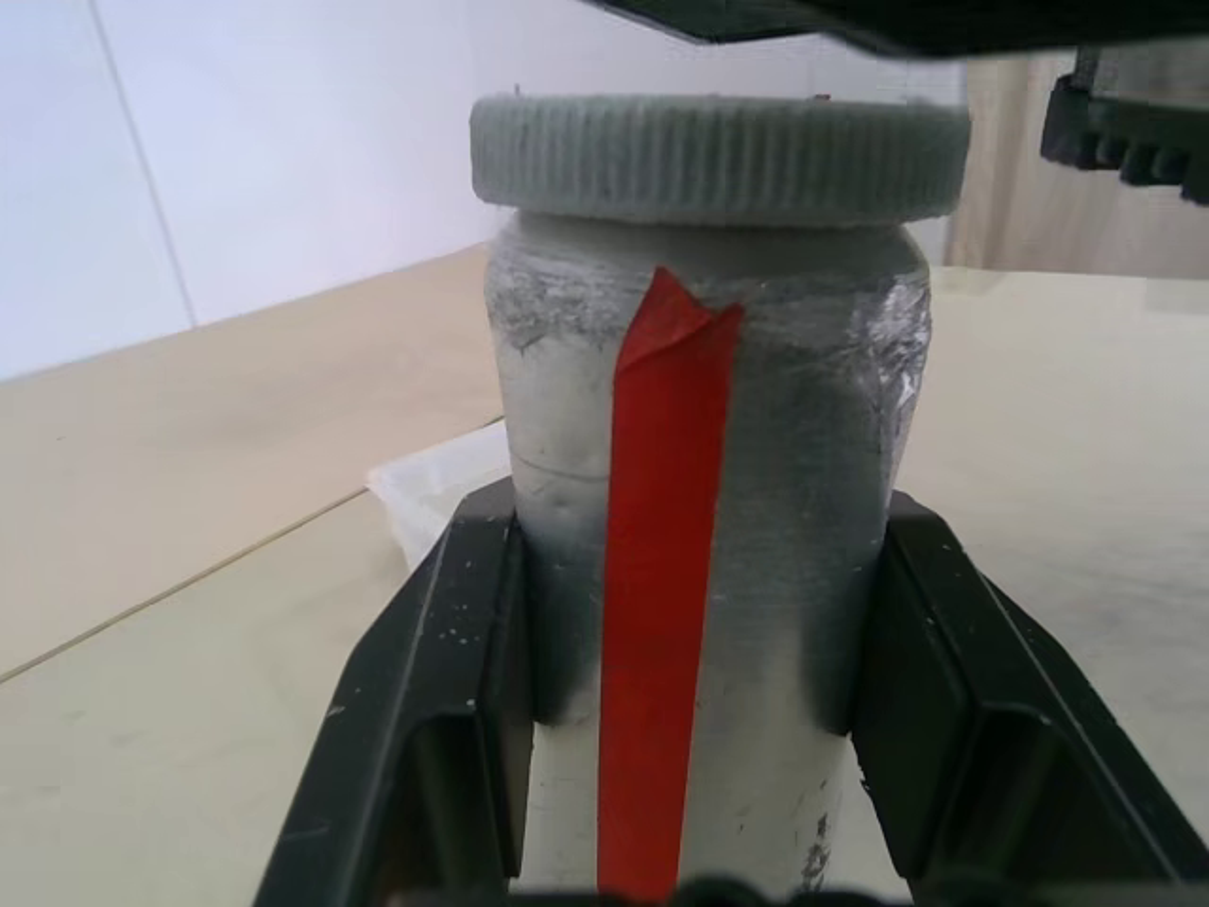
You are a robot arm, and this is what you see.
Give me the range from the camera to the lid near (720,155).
5.8 cm.
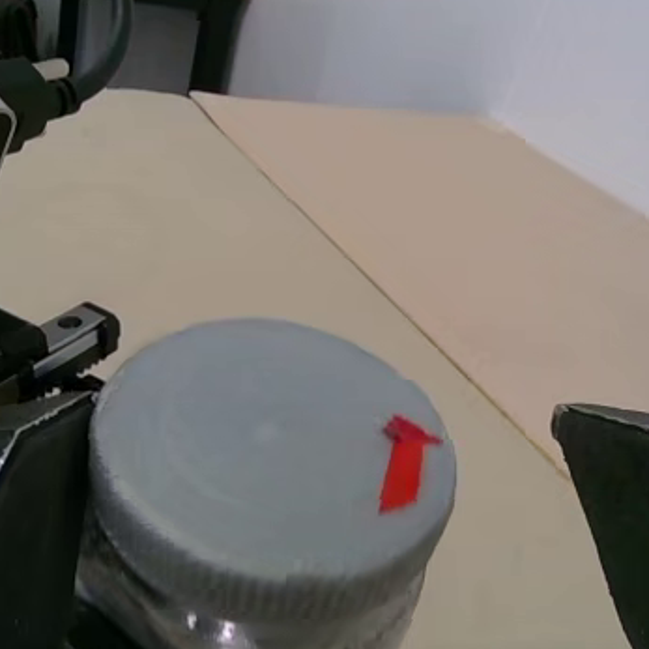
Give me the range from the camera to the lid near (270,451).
8.8 cm.
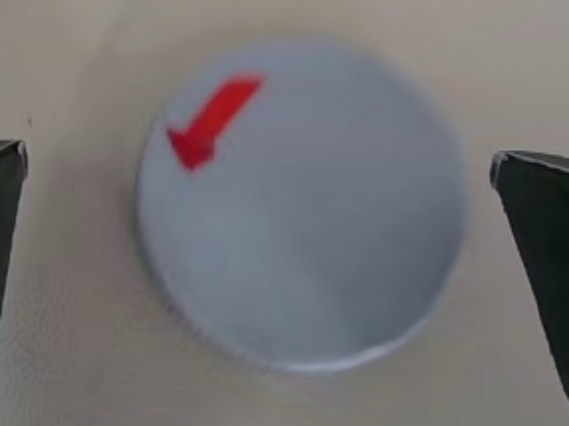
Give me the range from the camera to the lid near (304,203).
11.6 cm.
